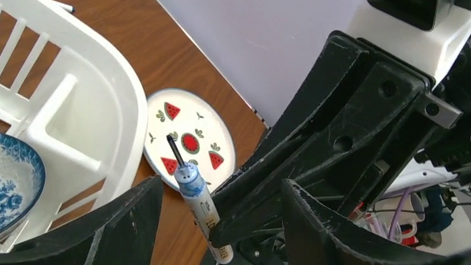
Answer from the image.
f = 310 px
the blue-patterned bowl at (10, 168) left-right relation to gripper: left
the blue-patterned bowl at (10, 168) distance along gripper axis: 9.2 cm
